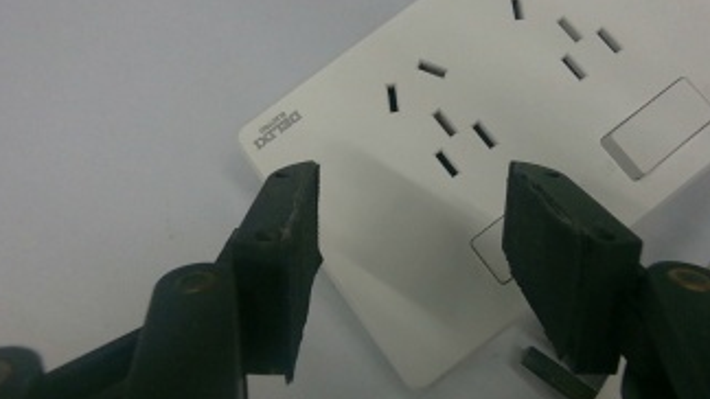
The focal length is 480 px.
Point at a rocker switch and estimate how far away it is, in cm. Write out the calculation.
Position in the image: (660, 128)
Edges: (616, 163), (700, 93)
Apparent size = √((700 - 616)² + (163 - 93)²) = 109 px
True size ≈ 3.0 cm
Depth = focal length × true size / apparent size = 480 × 3.0 / 109 = 13.2 cm
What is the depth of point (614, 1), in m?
0.130
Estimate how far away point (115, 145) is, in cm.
16.0
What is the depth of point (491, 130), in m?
0.125
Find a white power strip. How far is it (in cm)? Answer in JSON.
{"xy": [564, 73], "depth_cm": 12.7}
